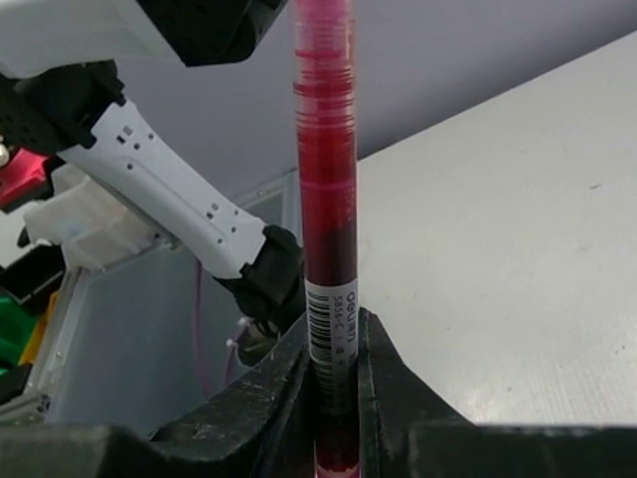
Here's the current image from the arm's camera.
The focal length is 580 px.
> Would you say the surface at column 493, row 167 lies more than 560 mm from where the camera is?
yes
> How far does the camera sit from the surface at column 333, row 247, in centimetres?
Estimated at 9.9 cm.
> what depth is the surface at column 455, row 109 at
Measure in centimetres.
Roughly 83.2 cm.
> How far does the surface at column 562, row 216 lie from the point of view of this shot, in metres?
0.597 m from the camera.
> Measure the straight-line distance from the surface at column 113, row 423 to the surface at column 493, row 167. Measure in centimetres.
roughly 60.3 cm
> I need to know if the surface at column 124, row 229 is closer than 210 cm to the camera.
yes
